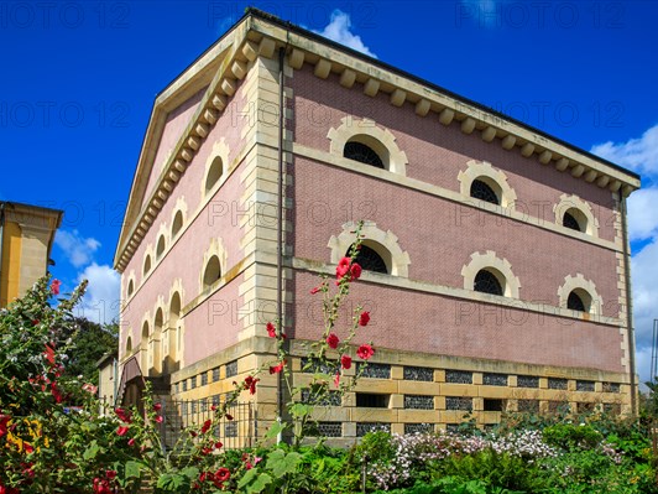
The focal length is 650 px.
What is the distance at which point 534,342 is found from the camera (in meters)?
16.5

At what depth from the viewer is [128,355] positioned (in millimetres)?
25360

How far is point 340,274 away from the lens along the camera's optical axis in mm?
4648

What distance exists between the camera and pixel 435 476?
34.3 feet

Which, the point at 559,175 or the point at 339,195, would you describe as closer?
the point at 339,195

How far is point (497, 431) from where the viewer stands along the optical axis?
1359 cm

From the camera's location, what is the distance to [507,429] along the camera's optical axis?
13.8 metres

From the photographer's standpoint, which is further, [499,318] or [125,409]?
[499,318]

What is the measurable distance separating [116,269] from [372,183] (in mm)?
18683

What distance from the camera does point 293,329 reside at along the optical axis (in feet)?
40.1

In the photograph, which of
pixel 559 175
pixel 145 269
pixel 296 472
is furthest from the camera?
pixel 145 269

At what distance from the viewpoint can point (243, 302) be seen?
41.2 feet

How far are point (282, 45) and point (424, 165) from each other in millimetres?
4434

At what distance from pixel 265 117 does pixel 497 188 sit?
23.4 feet

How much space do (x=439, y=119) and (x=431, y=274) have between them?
3.93 meters

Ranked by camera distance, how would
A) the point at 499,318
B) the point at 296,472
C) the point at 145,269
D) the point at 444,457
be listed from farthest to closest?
the point at 145,269 > the point at 499,318 > the point at 444,457 > the point at 296,472

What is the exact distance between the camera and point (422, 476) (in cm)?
1073

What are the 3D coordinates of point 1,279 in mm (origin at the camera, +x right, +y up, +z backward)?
(-9064, -890, -17906)

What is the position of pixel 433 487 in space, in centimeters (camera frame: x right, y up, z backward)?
(143, -329, -885)

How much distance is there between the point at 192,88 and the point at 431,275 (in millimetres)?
8603

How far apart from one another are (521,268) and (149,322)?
12.4 meters

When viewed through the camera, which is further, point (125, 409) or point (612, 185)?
point (612, 185)

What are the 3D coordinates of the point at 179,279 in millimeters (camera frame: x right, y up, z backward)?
(-4140, -893, -17953)
